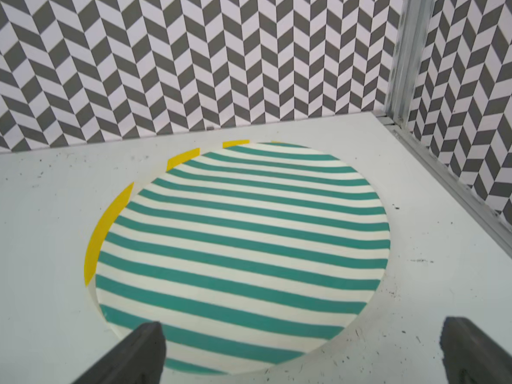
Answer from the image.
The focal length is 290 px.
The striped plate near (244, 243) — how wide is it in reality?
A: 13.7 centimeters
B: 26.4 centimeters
B
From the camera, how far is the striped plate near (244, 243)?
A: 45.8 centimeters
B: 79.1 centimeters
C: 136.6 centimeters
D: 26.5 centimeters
D
